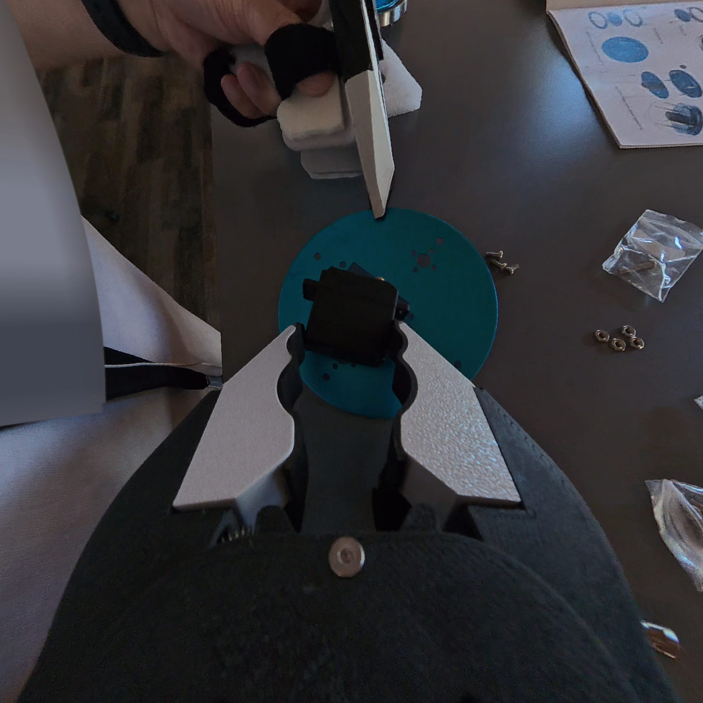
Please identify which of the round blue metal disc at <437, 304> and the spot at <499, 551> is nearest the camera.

the spot at <499, 551>

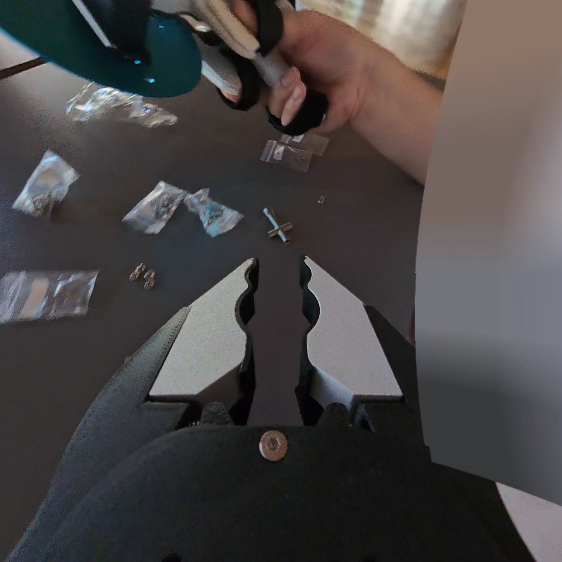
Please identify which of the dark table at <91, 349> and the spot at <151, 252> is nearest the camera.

the dark table at <91, 349>

